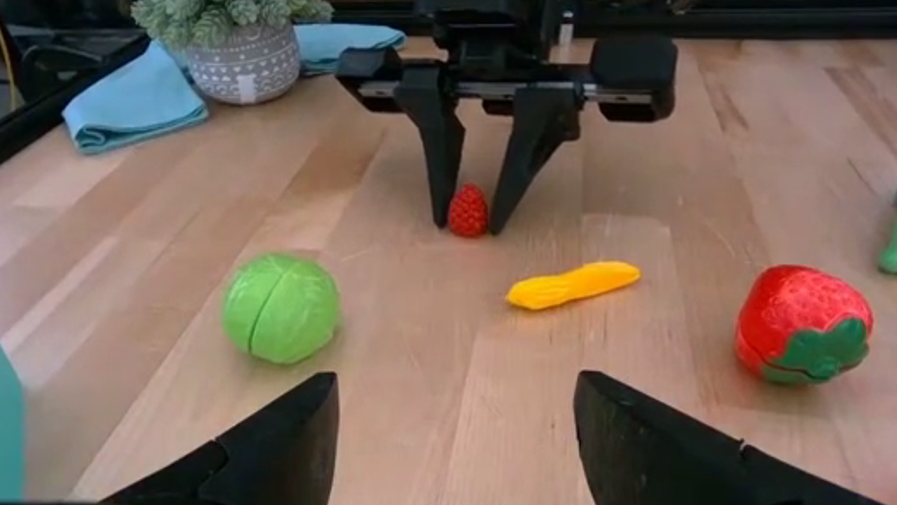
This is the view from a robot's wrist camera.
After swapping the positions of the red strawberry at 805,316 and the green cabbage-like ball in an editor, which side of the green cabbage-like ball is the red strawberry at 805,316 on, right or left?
Left

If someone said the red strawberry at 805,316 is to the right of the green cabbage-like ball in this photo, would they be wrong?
No

